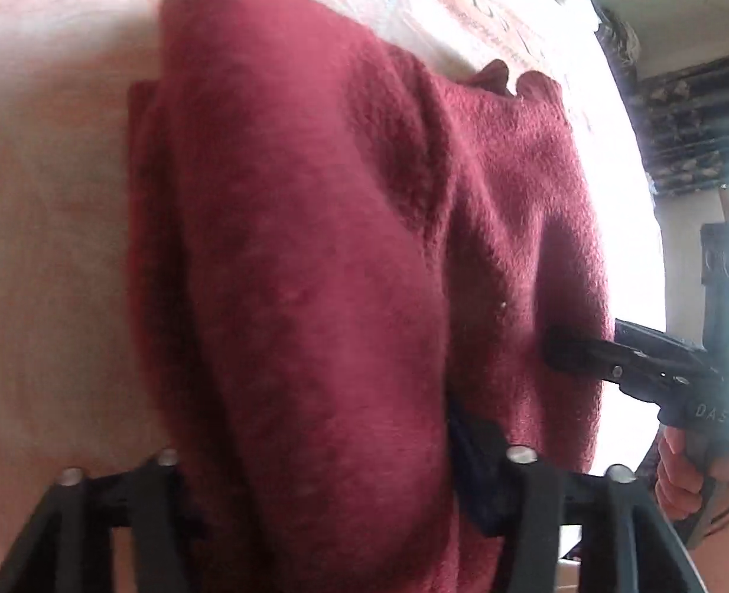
Find how much deeper pixel column 516, row 187 is than pixel column 306, row 184 in this image. Measure in cm. No need to be exact. Format: JSON

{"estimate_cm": 7}

Next, the distance between pixel column 152, row 334 and pixel column 321, row 172. Measure in cm. No need to be exact. Format: JSON

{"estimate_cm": 6}

Camera-to-pixel column 152, row 334 range? Measure in cm. No need to be exact. Format: JSON

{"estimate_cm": 8}

At what distance from the camera does pixel column 150, row 23 appear? Measure in cm. No need to be exact. Format: JSON

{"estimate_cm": 10}

what depth is pixel column 236, row 311 at
Measure in cm. No need to be exact. Format: JSON

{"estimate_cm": 7}

I'd like the distance from the camera to pixel column 173, row 214. Measure in cm. No need to be exact. Format: JSON

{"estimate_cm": 8}

What's the camera's distance to pixel column 321, row 172? Measure in cm. No need to be exact. Format: JSON

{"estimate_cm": 7}

